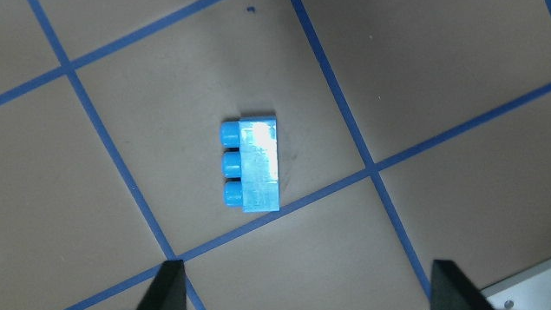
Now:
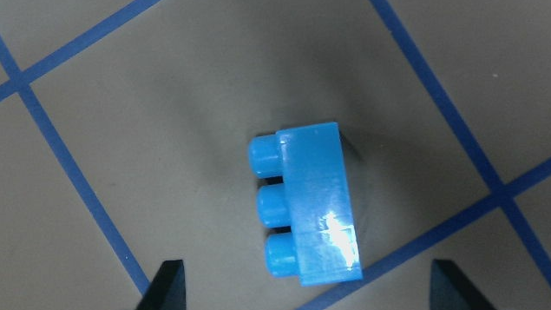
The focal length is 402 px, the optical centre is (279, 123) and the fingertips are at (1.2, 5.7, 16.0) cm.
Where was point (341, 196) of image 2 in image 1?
[274, 162]
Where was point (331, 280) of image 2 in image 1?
[261, 210]
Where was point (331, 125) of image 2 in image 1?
[272, 120]
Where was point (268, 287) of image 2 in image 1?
[223, 213]
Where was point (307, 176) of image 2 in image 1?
[254, 149]
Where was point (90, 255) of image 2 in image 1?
[109, 185]
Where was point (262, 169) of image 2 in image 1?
[227, 142]
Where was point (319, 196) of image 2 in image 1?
[260, 161]
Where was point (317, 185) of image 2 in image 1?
[260, 155]
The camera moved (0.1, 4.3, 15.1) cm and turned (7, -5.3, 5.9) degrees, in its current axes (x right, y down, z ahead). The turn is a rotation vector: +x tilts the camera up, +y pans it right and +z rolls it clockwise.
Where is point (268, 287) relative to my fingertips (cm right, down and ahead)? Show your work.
Match in image 1: (223, 213)
Lens distortion: small
Corrected for the turn = (223, 213) rotated by (-7, 5.3, -5.9) degrees = (272, 269)
Disparity in y = 269 - 287 = -18 px
Pixels from centre = 269 - 123 = 146 px
Depth = (focal length * move down - pixels from centre * move ahead) / disparity = (402 * 4.3 - 146 * 15.1) / (-18) = (1728.6 - 2204.6) / (-18) = -476 / (-18) = 26.4 cm
Right of the camera = (x - centre x) * depth / focal length = (268 - 279) * 26.4 / 402 = -0.7 cm
Down from the camera = (y - centre y) * depth / focal length = (287 - 123) * 26.4 / 402 = 10.8 cm
Offset = (right, down, depth) - fingertips = (-0.7, 10.8, 26.4) - (1.2, 5.7, 16.0) = (-1.9, 5.1, 10.4) cm
Between the fingers? no
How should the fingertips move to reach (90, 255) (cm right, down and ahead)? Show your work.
Match in image 1: (109, 185)
Lens distortion: small
Corrected for the turn = (109, 185) rotated by (-7, 5.3, -5.9) degrees = (157, 249)
Disparity in x = 157 - 90 = 67 px
Pixels from centre = 157 - 279 = -122 px
Depth = (focal length * move right - pixels from centre * move ahead) / disparity = (402 * 0.1 - (-122) * 15.1) / 67 = (40.2 - (-1842.2)) / 67 = 1882.4 / 67 = 28.1 cm
Right of the camera = (x - centre x) * depth / focal length = (90 - 279) * 28.1 / 402 = -13.2 cm
Down from the camera = (y - centre y) * depth / focal length = (255 - 123) * 28.1 / 402 = 9.2 cm
Offset = (right, down, depth) - fingertips = (-13.2, 9.2, 28.1) - (1.2, 5.7, 16.0) = (-14.4, 3.5, 12.1) cm
Between the fingers? no
